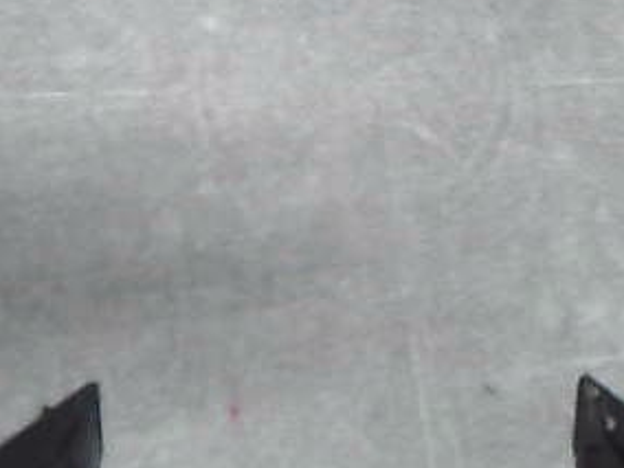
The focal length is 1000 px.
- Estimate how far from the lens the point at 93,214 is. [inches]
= 9.7
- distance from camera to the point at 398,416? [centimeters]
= 26.0
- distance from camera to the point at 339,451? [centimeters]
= 25.4
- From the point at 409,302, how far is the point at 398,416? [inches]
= 1.2
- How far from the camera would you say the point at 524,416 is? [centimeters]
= 26.9
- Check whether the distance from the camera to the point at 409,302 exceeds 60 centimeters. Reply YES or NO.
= NO.
